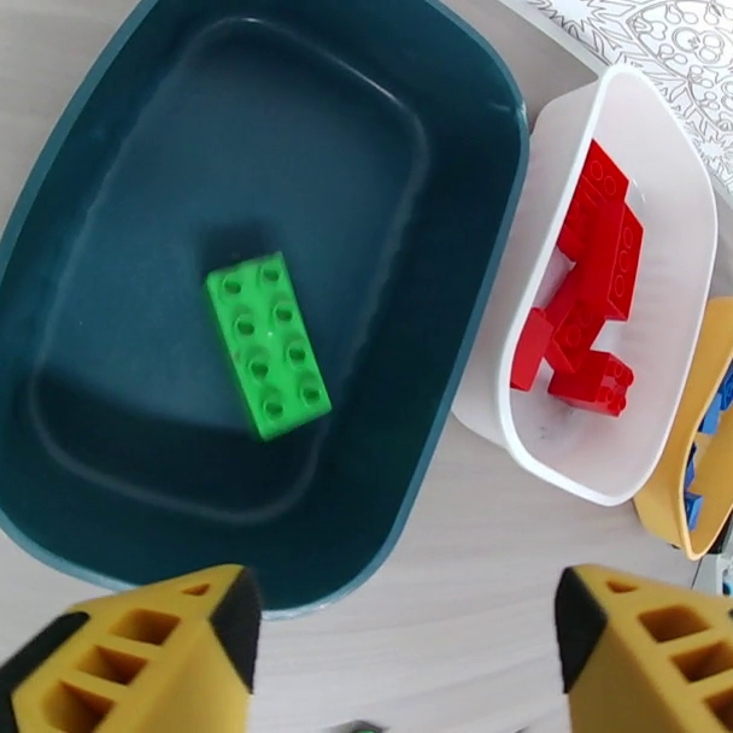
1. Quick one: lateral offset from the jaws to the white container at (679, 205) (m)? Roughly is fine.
Right 0.21 m
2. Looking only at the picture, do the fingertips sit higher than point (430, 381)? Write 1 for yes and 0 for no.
0
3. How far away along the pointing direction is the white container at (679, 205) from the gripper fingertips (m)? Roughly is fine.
Roughly 0.27 m
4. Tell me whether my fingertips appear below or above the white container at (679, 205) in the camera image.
Below
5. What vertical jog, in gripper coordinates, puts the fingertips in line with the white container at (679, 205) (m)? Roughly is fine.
Up 0.04 m
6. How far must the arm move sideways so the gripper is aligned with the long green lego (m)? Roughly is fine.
Left 0.05 m
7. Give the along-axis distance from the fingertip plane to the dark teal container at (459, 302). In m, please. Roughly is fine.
Roughly 0.12 m
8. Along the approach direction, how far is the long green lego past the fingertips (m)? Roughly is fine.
Roughly 0.11 m
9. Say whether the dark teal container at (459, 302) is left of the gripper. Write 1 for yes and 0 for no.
0
